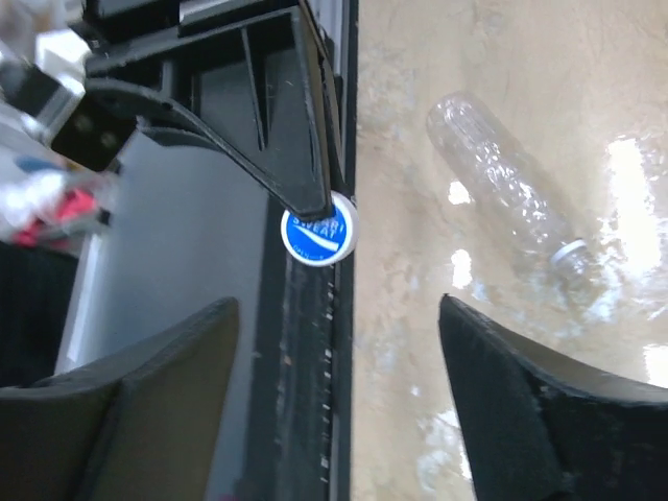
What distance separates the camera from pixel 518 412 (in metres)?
0.082

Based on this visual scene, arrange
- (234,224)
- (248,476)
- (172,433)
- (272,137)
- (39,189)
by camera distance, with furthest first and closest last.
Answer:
(39,189) > (234,224) > (248,476) > (272,137) > (172,433)

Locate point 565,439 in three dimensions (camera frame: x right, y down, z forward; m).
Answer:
(0.035, 0.029, 0.064)

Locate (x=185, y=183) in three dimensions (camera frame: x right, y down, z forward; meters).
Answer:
(-0.266, -0.125, 0.692)

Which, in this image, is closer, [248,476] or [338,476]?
[338,476]

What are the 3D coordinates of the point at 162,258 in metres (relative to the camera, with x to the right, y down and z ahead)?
(-0.296, 0.003, 0.672)

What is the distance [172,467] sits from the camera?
0.304 feet

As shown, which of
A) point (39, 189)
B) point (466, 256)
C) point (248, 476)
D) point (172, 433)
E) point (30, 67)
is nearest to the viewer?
point (172, 433)

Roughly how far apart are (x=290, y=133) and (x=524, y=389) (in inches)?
4.81

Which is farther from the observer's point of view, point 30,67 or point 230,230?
point 230,230

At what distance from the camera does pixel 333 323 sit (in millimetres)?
475

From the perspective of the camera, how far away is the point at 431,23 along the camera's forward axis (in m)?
0.518

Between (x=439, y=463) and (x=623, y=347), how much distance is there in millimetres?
188

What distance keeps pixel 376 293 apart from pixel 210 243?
29.0cm

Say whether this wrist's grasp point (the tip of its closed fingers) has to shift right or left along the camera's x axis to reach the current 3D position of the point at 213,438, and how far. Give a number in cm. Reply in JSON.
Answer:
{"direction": "left", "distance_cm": 3.7}

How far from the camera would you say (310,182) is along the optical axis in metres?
0.154

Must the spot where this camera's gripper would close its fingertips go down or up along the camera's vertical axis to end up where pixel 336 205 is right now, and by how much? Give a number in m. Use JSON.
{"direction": "up", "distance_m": 0.038}

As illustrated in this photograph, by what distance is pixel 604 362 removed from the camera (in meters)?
0.332

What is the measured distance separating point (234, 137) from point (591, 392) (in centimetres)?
14.8

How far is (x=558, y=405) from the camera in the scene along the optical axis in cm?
6.6

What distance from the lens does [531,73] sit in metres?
0.430

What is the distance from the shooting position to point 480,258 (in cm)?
40.8

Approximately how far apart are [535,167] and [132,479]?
42.1 cm

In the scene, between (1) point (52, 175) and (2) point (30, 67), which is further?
(1) point (52, 175)

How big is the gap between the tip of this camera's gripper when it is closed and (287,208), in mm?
42

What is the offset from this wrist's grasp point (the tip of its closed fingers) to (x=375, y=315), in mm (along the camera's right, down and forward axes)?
(37, 47, 302)

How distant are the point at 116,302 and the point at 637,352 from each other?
74.0 cm
